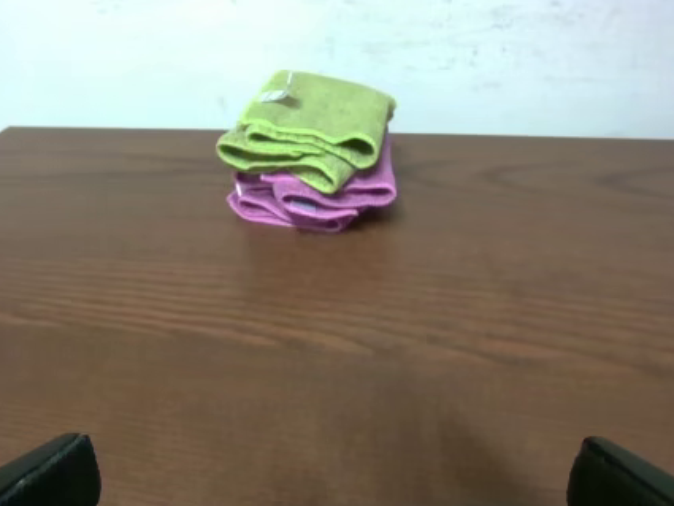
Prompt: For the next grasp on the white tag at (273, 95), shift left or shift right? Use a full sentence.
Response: Relative to my fingers, the white tag at (273, 95) is on my left.

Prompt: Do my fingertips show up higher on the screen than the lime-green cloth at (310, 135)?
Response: No.

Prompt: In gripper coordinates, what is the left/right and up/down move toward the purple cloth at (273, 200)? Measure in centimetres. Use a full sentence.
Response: Aligning the claw with the purple cloth at (273, 200) in the gripper's frame takes 4.7 centimetres to the left and 5.7 centimetres down.

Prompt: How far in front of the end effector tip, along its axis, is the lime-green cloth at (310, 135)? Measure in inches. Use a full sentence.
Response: The lime-green cloth at (310, 135) lies ahead of the gripper tips, along the gripper axis, by 12.9 inches.

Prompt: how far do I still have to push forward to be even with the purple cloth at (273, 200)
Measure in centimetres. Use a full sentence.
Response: The purple cloth at (273, 200) lies ahead of the gripper tips, along the gripper axis, by 34.3 centimetres.

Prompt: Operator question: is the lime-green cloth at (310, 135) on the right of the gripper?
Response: no

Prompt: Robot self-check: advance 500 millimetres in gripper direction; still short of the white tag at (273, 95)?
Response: no

